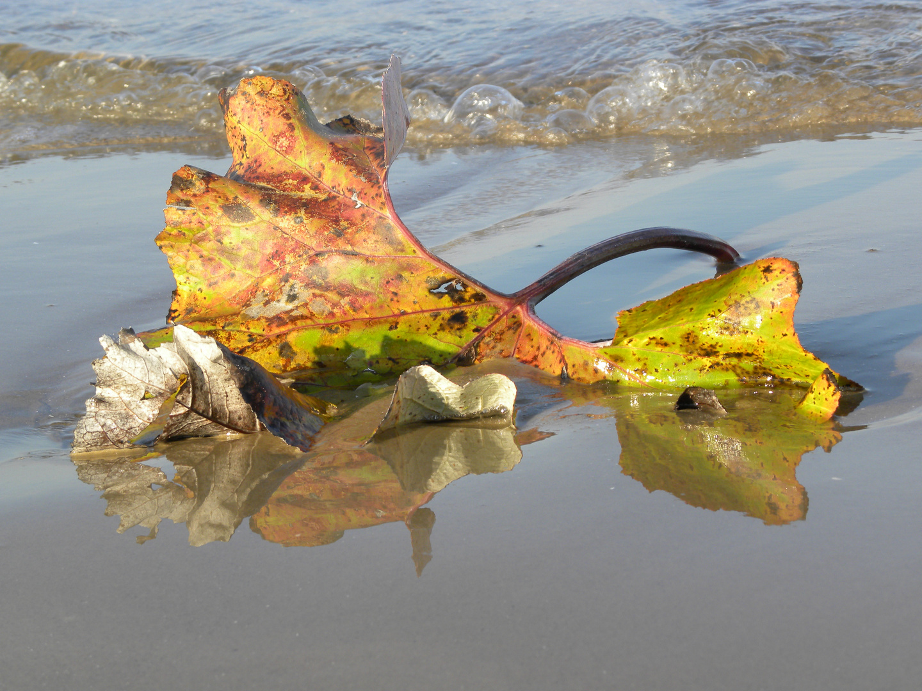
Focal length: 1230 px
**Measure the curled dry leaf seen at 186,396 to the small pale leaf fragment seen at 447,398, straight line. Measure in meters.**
About 0.06 meters

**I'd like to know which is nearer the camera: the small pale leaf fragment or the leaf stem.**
The small pale leaf fragment

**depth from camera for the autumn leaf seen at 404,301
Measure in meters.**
About 0.33 meters

